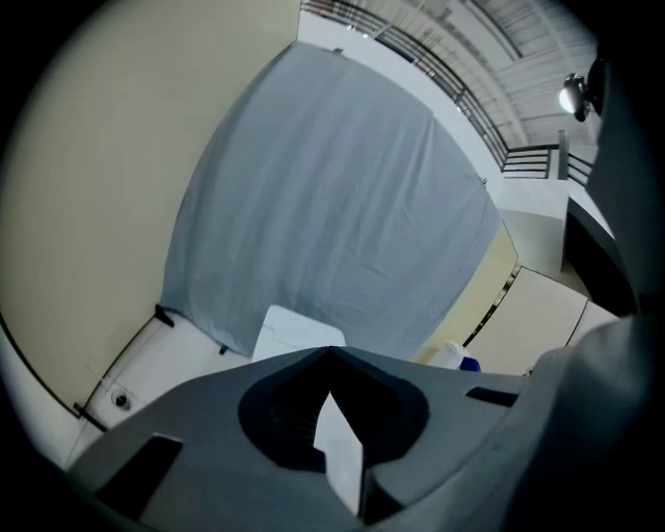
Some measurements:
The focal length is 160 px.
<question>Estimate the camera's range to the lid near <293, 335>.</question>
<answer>Close to 60.8 cm.</answer>
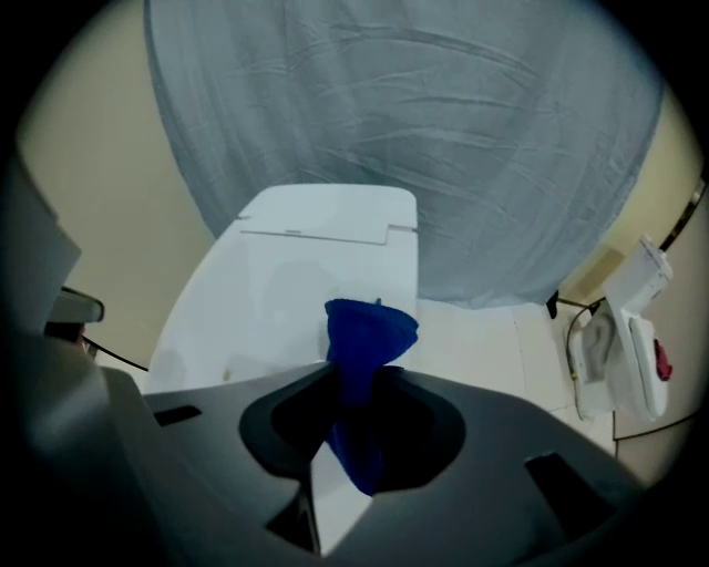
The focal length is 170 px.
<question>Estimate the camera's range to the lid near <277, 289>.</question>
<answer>Close to 22.6 cm.</answer>
